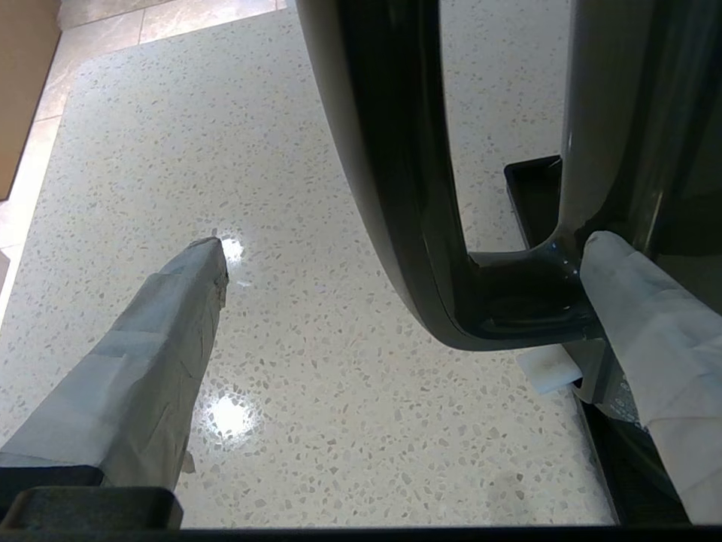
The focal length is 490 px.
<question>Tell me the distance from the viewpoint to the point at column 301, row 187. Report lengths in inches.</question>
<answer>12.7in</answer>
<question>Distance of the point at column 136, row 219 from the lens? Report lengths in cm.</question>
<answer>34.1cm</answer>
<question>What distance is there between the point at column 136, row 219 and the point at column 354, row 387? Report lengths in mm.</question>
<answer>202mm</answer>
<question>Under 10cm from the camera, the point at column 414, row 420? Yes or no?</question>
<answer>No</answer>
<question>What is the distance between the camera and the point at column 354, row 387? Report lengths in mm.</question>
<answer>251mm</answer>
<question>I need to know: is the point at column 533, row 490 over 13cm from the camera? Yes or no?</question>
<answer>Yes</answer>
